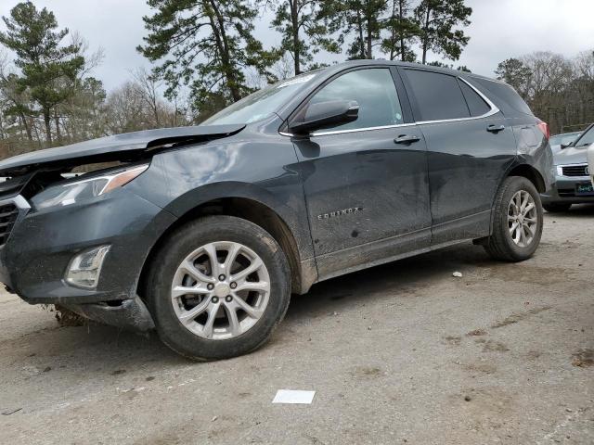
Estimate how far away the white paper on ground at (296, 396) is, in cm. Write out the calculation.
Endpoints: (274, 396), (313, 397)
True size ≈ 18.6 cm
Size in the image = sqrt((313 - 274)^2 + (397 - 396)^2) = 39 px
Focal length ≈ 490 px
Depth = focal length * true size / size in the image = 490 * 18.6 / 39 = 233.7 cm
